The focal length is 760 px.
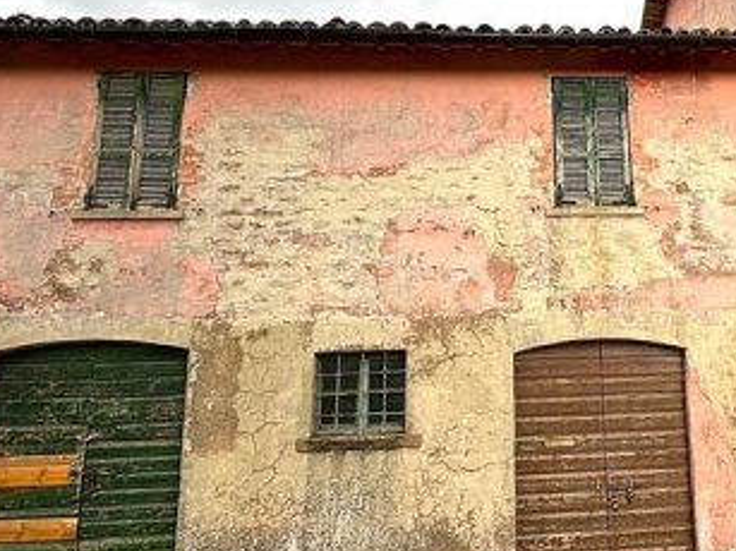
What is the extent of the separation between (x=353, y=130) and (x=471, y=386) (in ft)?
9.73

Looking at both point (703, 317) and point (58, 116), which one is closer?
point (703, 317)

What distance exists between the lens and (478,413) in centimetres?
752

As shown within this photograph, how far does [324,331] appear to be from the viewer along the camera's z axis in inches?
313

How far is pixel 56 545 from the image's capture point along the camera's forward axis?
26.9 feet

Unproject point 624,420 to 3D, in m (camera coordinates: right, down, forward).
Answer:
(2.55, 1.46, 7.32)

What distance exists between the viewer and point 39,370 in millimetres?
8552

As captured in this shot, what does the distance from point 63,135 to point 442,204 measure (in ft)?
12.8

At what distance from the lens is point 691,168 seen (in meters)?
7.56

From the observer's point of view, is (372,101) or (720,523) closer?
(720,523)

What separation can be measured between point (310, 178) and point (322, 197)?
246mm

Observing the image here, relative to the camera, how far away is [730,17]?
31.2 feet

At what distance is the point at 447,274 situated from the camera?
25.8 feet

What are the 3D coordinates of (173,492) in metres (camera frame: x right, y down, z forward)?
(-1.67, 2.01, 8.04)

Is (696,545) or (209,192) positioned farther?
(209,192)

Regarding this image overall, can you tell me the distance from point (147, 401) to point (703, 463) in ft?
17.8

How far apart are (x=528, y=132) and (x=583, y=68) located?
38.3 inches

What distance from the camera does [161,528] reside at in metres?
8.01

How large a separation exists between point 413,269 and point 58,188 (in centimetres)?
363

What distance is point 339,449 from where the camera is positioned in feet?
25.3

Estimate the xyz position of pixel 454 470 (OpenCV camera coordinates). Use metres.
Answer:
(0.87, 1.87, 7.46)
